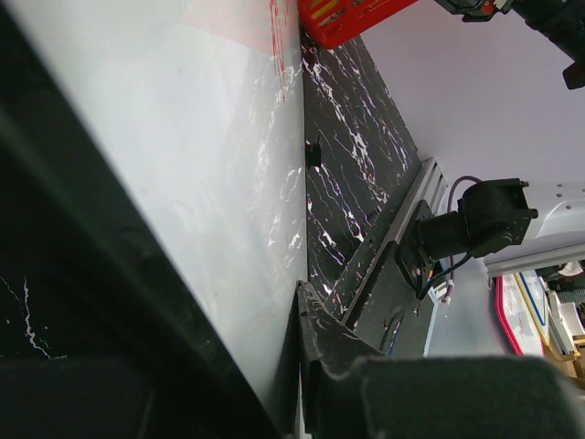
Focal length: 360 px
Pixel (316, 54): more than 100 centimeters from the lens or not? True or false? False.
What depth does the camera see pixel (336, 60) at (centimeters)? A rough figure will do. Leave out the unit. 46
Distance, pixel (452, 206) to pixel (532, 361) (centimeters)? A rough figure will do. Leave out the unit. 71
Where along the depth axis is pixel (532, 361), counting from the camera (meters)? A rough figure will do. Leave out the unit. 0.03
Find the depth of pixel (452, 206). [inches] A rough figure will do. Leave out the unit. 27
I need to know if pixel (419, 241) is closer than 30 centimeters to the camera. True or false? False.
